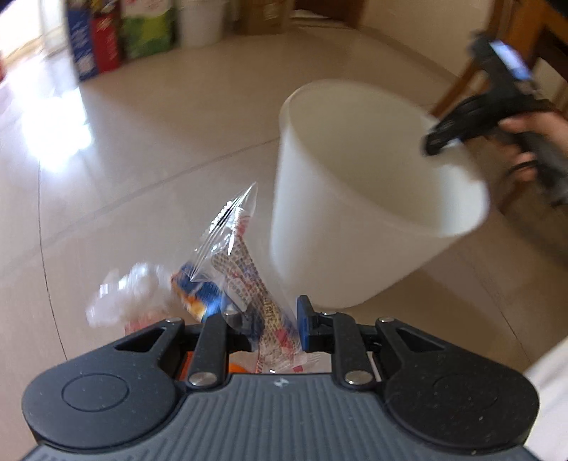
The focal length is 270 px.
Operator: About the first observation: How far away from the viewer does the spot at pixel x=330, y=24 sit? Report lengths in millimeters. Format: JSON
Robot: {"value_mm": 1531}
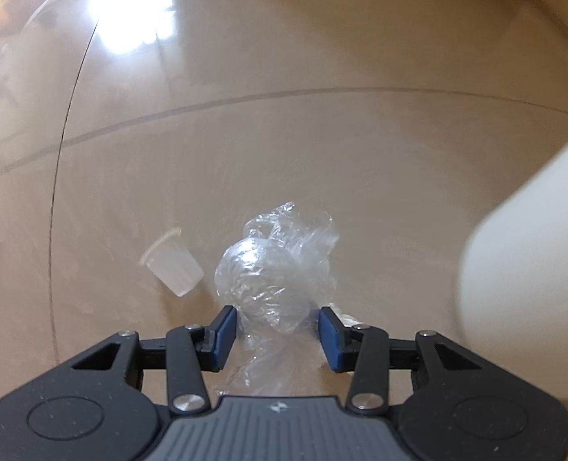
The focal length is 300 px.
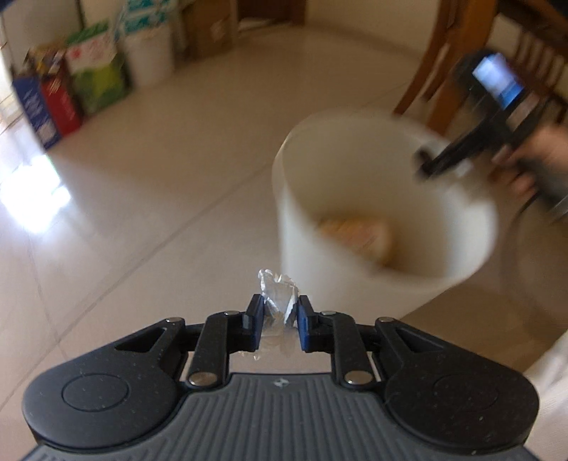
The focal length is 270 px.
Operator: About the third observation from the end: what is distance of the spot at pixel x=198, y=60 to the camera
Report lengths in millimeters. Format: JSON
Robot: {"value_mm": 841}
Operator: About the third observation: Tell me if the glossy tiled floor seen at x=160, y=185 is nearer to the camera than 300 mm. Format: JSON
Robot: {"value": false}
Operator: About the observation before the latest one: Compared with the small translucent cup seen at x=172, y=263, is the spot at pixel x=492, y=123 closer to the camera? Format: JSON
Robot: {"value": false}
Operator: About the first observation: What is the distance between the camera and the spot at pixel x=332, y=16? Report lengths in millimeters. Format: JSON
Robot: {"value_mm": 1617}
